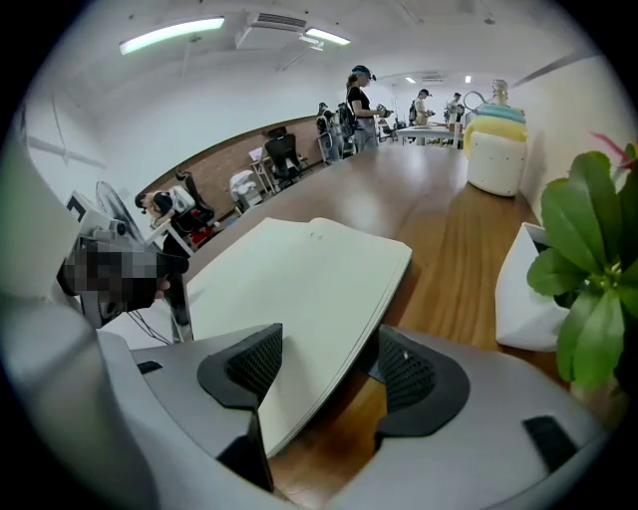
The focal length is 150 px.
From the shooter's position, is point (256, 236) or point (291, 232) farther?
point (256, 236)

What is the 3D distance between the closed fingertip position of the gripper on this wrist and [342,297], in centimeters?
2.7

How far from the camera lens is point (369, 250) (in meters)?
0.145

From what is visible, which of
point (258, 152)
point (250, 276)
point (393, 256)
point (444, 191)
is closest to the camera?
point (393, 256)

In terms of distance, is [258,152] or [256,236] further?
[258,152]

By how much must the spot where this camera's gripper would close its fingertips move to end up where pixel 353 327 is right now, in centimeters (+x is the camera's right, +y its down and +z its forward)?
(2.5, 0.0, -0.9)

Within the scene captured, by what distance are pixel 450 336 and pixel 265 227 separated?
29.5 centimetres

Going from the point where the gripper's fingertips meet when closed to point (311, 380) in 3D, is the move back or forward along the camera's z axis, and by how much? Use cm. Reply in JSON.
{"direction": "back", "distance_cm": 2.9}

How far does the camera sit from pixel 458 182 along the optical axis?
236mm

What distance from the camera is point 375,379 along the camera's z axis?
0.262 feet

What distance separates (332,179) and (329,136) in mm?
3892

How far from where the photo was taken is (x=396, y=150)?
536 millimetres

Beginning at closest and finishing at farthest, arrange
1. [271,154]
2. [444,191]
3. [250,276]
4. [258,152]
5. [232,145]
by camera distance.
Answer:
[250,276], [444,191], [271,154], [232,145], [258,152]

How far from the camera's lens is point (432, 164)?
0.337m

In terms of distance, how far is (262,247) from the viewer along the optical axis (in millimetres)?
212

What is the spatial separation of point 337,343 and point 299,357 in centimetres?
2.9

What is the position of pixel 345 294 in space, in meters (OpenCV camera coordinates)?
(0.015, 0.035, 0.118)

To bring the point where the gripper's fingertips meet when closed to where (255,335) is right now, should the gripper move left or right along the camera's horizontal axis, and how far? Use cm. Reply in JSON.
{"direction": "left", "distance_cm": 3.3}

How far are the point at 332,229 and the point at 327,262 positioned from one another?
5.3cm

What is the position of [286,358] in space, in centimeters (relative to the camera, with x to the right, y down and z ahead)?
(-2.9, 7.6, 9.1)

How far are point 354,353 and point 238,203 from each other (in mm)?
3345

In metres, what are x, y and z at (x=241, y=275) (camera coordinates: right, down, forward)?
(-0.110, 0.031, 0.176)

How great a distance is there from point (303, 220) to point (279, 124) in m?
4.009

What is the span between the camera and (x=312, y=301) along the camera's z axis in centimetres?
12.1

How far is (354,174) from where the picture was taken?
15.02 inches

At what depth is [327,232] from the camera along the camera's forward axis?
18.2 centimetres
